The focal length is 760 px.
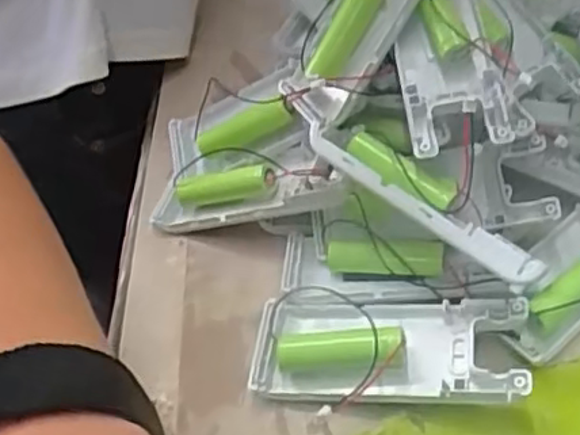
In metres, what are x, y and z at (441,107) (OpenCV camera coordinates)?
(0.061, -0.044, 0.295)

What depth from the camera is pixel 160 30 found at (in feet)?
1.417

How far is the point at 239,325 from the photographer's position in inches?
13.06

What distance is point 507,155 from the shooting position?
32.0 cm

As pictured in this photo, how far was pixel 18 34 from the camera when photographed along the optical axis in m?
0.417

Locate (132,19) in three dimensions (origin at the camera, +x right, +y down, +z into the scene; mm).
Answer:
(-87, -112, 424)

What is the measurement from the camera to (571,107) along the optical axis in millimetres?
315

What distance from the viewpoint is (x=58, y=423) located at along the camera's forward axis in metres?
0.195

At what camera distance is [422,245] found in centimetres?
32.4

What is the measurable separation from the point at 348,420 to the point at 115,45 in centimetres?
24.7

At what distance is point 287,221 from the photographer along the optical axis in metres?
0.352

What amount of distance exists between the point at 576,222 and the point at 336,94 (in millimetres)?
123

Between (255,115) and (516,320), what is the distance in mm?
153

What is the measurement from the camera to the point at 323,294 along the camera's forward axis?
32.2cm

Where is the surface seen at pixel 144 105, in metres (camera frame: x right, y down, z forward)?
(-0.085, -0.068, 0.453)

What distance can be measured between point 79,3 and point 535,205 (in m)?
0.265
